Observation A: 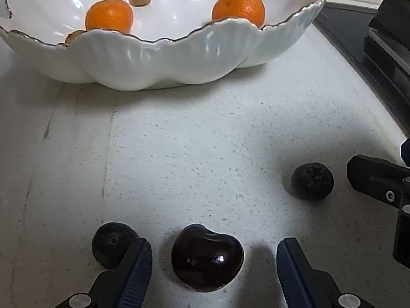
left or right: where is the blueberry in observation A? left
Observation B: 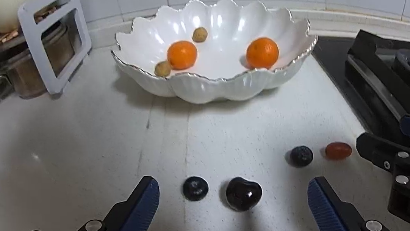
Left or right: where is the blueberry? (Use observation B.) right
